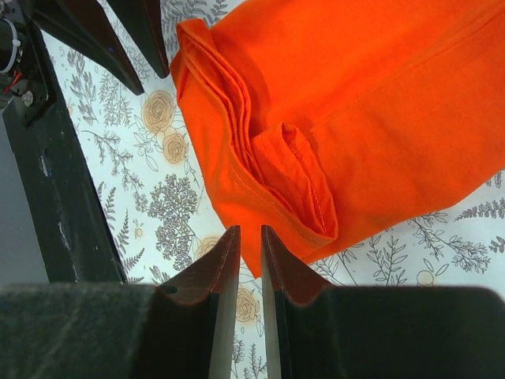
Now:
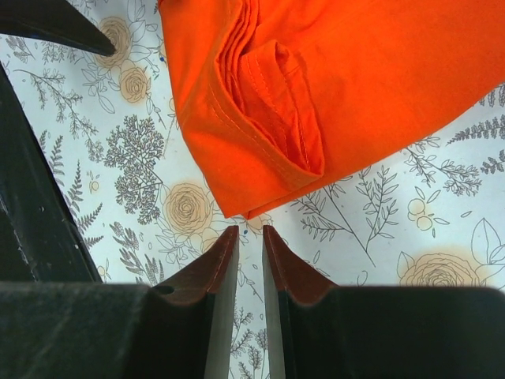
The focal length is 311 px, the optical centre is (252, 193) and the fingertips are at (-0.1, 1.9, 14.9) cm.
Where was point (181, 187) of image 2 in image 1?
[210, 241]
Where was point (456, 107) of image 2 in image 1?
[460, 188]
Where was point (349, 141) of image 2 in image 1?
[359, 212]
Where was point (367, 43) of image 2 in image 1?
[373, 126]
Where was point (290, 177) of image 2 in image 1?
[306, 240]
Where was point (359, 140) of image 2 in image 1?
[368, 212]
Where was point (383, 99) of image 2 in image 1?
[390, 176]
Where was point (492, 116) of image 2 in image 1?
[499, 197]
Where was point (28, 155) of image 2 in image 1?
[88, 201]
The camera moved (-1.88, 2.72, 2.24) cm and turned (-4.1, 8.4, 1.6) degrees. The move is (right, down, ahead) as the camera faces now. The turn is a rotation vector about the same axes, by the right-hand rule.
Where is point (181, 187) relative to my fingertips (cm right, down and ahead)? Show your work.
In image 1: (210, 241)
Lens distortion: small
Without the rotation = (210, 241) rotated by (4.1, -8.4, -1.6) degrees = (164, 221)
Shift in y = 221 - 187 = 34 px
Pixels from centre = 221 - 193 = 28 px
Depth = (focal length * move down - pixels from centre * move ahead) / shift = (311 * 2.72 - 28 * 2.24) / 34 = (845.92 - 62.72) / 34 = 783.2 / 34 = 23.0 cm
Right of the camera = (x - centre x) * depth / focal length = (181 - 252) * 23.0 / 311 = -5.3 cm
Down from the camera = (y - centre y) * depth / focal length = (187 - 193) * 23.0 / 311 = -0.4 cm
Offset = (right, down, depth) - fingertips = (-5.3, -0.4, 23.0) - (-0.1, 1.9, 14.9) = (-5.2, -2.3, 8.1) cm
Would closing now pinch that exact spot? no
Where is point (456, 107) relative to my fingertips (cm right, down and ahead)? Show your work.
In image 1: (460, 188)
Lens distortion: small
Without the rotation = (460, 188) rotated by (4.1, -8.4, -1.6) degrees = (400, 162)
Shift in x = 400 - 456 = -56 px
Pixels from centre = 400 - 252 = 148 px
Depth = (focal length * move right - pixels from centre * move ahead) / shift = (311 * (-1.88) - 148 * 2.24) / (-56) = (-584.68 - 331.52) / (-56) = -916.2 / (-56) = 16.4 cm
Right of the camera: about 10.9 cm
Down from the camera: about -4.6 cm
Offset = (right, down, depth) - fingertips = (10.9, -4.6, 16.4) - (-0.1, 1.9, 14.9) = (11.0, -6.5, 1.5) cm
Would closing now pinch that exact spot? no
